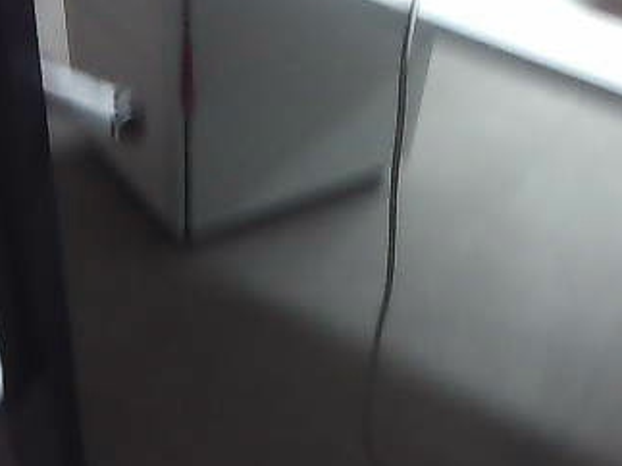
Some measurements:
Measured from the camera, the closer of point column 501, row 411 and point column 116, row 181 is point column 501, row 411.
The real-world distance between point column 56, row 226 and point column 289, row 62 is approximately one hundred ten centimetres.
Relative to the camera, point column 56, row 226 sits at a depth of forty-four centimetres.
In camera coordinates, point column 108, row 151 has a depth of one hundred seventy-six centimetres.
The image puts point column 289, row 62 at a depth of one hundred fifty centimetres.
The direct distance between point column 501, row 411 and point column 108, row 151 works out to ninety-one centimetres.
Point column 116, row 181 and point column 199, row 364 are fifty centimetres apart.
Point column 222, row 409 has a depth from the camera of one hundred thirty-four centimetres.
